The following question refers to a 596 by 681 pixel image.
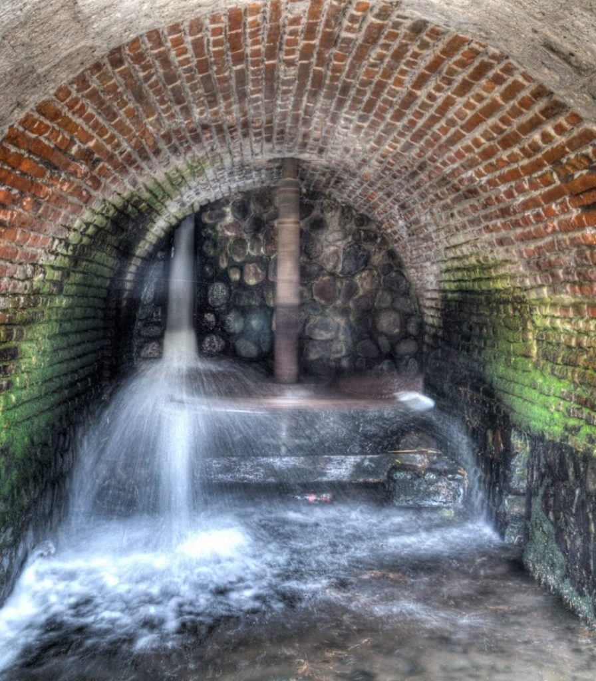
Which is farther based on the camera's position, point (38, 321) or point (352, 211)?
point (352, 211)

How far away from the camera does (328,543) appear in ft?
17.5

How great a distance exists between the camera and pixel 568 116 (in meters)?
3.24

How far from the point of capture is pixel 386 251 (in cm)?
819

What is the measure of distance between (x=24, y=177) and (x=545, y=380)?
12.1ft

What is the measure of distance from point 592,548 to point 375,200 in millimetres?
4433

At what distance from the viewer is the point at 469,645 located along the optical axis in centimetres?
372

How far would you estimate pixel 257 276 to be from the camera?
8211 millimetres

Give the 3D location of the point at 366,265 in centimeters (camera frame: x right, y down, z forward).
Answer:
(91, -98, 823)

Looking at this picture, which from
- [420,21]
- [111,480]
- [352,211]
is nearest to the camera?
[420,21]

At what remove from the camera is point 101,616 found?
4043 millimetres

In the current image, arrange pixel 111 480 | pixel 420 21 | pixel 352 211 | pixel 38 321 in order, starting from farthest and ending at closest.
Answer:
pixel 352 211 → pixel 111 480 → pixel 38 321 → pixel 420 21

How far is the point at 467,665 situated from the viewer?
3.50 meters

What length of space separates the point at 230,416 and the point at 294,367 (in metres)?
1.40

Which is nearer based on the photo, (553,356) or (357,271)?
(553,356)

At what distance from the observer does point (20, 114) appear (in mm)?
3037

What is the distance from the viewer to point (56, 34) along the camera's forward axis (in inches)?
103

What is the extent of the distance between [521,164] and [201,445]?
3.85 meters

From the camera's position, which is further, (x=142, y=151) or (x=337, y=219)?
(x=337, y=219)

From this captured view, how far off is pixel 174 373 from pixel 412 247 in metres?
3.23

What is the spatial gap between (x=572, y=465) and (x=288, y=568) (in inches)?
87.1

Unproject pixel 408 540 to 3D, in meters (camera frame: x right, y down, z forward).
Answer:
(0.96, 1.74, 5.43)

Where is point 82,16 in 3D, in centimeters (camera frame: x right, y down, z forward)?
(-90, -136, 262)
